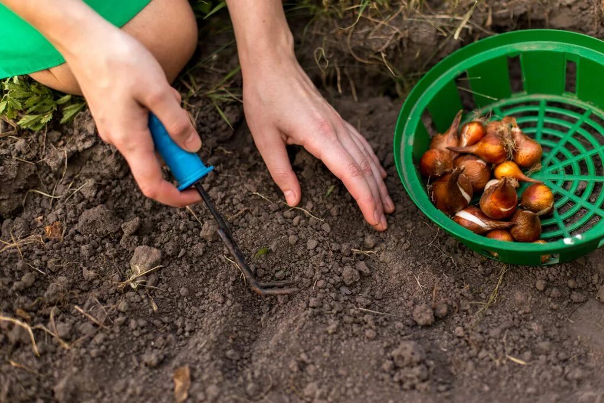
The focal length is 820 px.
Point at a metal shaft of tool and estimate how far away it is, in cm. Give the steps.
Pixel: (239, 255)
Edges: (193, 185), (274, 294)
Size in the image = √((274 - 193)² + (294 - 185)²) = 136 px
Physical size ≈ 10.7 cm
Distance = focal length × physical size / size in the image = 820 × 10.7 / 136 = 64.5 cm
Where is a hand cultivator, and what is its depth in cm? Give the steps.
Pixel: (193, 177)
Edges: (149, 115), (272, 295)
Size in the image = √((272 - 149)² + (295 - 115)²) = 218 px
Physical size ≈ 15.4 cm
Distance = focal length × physical size / size in the image = 820 × 15.4 / 218 = 57.9 cm
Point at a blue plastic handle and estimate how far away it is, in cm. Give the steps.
Pixel: (177, 156)
Edges: (149, 114), (197, 180)
Size in the image = √((197 - 149)² + (180 - 114)²) = 82 px
Physical size ≈ 5.8 cm
Distance = focal length × physical size / size in the image = 820 × 5.8 / 82 = 58.0 cm
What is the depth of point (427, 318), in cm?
63.5
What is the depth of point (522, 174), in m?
0.713
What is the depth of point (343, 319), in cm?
63.8
